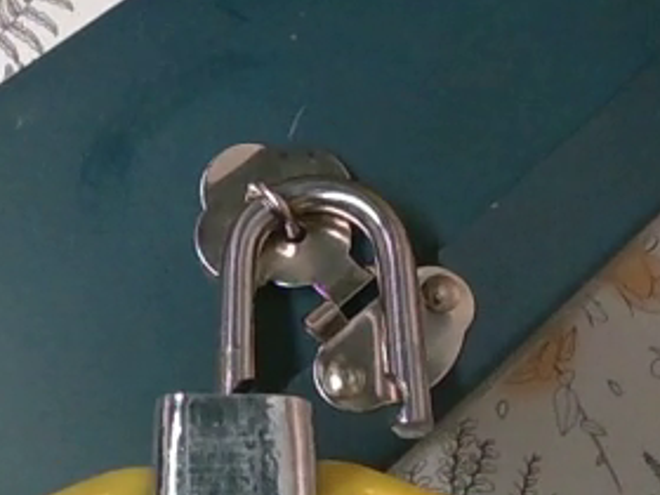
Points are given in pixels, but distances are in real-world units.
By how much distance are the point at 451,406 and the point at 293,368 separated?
0.062 ft

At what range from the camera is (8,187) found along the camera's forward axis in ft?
0.398

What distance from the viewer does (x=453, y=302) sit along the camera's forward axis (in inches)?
4.57

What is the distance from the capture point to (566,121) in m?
0.130

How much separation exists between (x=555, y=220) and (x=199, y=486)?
6.2 centimetres

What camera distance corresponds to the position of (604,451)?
0.245 meters

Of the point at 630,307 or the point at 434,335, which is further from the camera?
the point at 630,307

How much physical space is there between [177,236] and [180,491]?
0.046 m

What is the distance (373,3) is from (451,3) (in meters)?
0.011

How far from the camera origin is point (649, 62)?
5.27 inches

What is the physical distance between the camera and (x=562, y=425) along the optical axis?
246 mm

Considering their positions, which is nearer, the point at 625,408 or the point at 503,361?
the point at 503,361

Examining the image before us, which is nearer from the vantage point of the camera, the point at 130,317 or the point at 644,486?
the point at 130,317

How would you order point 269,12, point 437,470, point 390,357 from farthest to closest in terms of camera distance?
point 437,470 > point 269,12 > point 390,357

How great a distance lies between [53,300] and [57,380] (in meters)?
0.010

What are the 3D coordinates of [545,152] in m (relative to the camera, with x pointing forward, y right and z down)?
(0.128, 0.029, -0.013)

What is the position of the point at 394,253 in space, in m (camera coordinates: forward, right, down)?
(0.111, 0.007, 0.001)

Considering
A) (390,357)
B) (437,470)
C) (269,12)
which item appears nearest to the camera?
(390,357)

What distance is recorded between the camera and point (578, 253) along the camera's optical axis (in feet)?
0.396

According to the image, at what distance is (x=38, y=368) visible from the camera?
0.114 m

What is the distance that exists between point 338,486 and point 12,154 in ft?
0.217

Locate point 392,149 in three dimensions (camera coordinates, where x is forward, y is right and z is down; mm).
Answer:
(126, 8, -13)

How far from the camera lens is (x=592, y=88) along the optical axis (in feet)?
0.434
